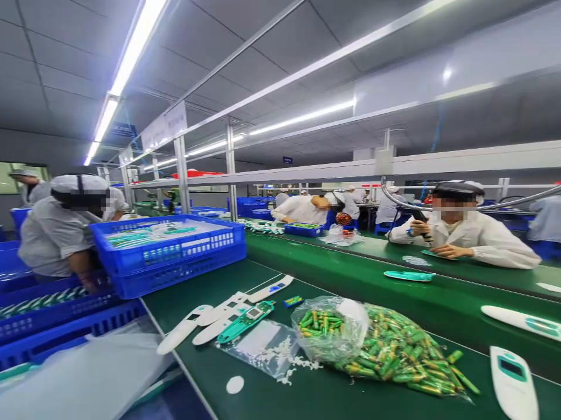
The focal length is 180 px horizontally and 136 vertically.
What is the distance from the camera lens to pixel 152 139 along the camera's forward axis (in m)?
1.366

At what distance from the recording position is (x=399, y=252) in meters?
0.986

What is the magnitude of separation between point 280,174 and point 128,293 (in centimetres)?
108.8

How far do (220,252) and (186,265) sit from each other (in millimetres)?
120

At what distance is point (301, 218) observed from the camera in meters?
1.704

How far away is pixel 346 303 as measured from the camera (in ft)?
1.214

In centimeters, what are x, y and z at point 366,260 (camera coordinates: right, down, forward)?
(37.0, 28.9, 74.4)

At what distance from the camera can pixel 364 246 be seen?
1.003 metres

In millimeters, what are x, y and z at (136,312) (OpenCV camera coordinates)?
(-448, 429, 612)

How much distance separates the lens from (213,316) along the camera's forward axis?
0.439m

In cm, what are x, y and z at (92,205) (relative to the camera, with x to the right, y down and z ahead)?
(-102.2, -3.1, 108.1)

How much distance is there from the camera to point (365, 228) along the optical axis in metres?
4.337

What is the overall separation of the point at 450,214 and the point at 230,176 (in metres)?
1.236

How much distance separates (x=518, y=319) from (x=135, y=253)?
0.962 meters

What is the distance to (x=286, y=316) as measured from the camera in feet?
1.453

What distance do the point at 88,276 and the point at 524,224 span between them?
18.943ft

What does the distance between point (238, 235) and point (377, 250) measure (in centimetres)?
77.7

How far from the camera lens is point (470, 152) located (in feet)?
1.076
